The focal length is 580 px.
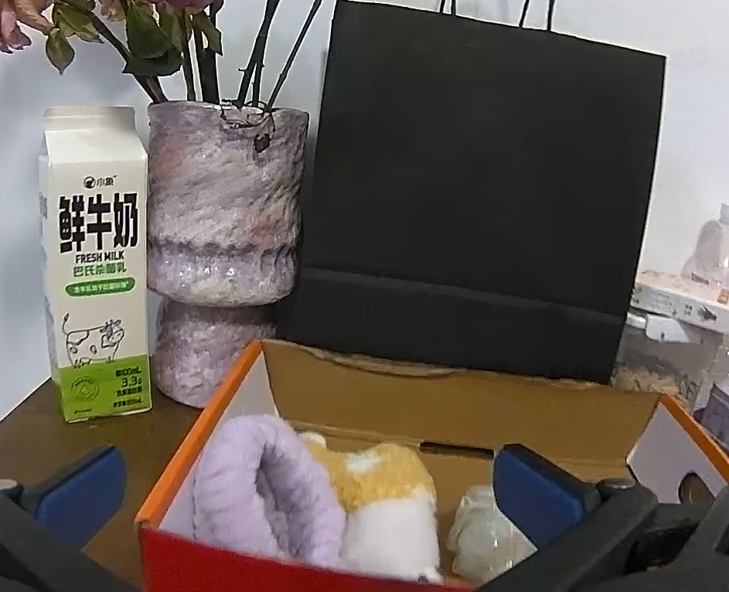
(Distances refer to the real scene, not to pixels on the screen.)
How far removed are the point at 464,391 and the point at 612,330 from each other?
12.6 cm

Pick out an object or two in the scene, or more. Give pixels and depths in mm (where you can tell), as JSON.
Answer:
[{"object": "black paper bag", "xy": [476, 210], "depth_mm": 405}, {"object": "open orange cardboard box", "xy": [175, 500], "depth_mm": 235}, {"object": "purple fuzzy sock", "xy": [264, 508]}, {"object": "milk carton", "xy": [97, 264], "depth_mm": 372}]

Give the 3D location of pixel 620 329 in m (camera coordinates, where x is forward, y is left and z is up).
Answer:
(0.415, -0.198, -0.025)

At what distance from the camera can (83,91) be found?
19.19 inches

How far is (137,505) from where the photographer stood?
1.042 ft

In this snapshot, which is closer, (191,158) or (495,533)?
(495,533)

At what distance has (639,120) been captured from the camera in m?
0.373

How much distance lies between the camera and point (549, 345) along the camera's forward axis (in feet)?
1.386

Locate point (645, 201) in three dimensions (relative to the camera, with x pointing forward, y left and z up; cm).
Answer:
(38.7, -20.9, 7.0)

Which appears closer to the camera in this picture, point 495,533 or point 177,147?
point 495,533

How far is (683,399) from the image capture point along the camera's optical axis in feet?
1.475

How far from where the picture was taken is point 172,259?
40.2 centimetres

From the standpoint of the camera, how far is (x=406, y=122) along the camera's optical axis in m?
0.392

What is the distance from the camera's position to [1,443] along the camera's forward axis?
34.4cm

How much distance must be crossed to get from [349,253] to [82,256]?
19.0cm

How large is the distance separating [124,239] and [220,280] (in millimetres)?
75

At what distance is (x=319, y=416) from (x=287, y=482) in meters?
0.176

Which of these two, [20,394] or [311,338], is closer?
[311,338]
